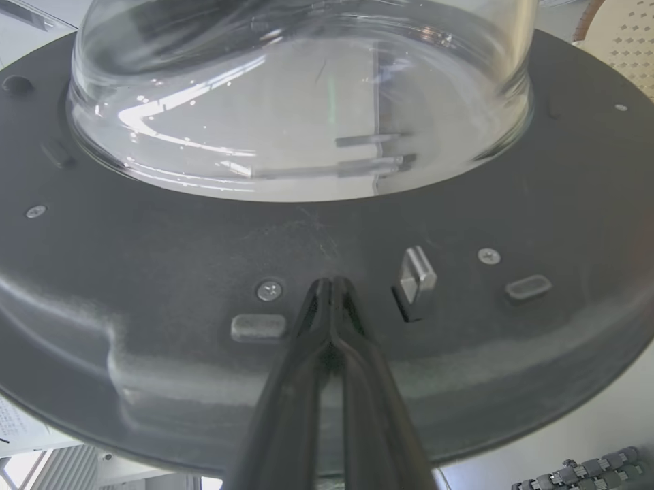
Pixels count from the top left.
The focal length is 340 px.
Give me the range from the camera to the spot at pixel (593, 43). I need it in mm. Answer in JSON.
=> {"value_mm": 342}
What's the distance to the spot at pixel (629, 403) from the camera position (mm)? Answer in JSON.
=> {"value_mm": 465}
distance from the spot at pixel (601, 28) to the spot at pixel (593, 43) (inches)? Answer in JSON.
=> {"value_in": 0.6}
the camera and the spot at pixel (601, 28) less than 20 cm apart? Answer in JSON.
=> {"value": false}
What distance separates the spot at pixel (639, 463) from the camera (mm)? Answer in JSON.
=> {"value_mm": 447}
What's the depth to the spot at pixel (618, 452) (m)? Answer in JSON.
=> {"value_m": 0.470}
